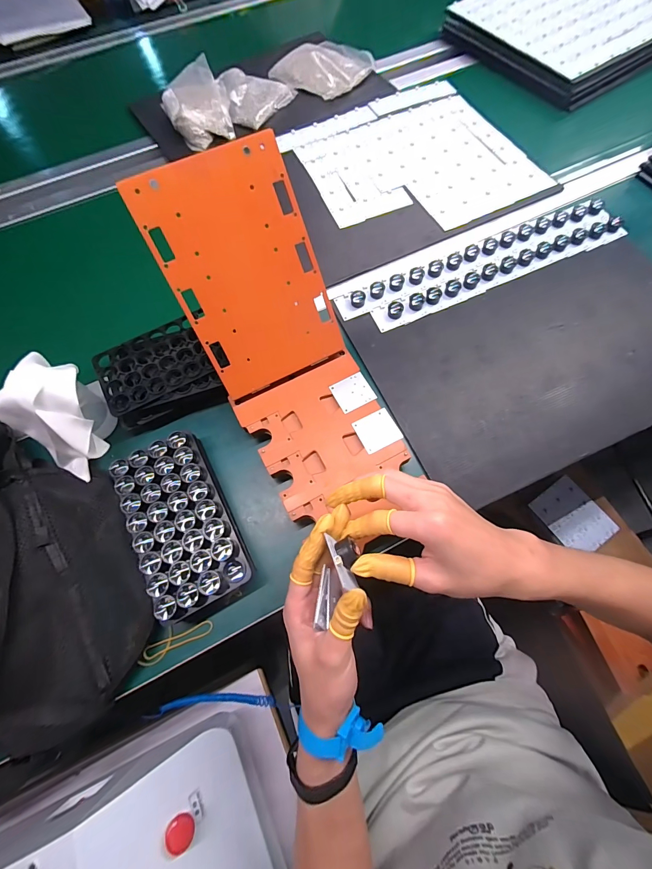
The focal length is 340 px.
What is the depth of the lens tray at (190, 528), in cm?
38.7
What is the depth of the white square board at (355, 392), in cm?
43.4
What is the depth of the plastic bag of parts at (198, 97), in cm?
66.5
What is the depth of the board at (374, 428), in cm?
41.5
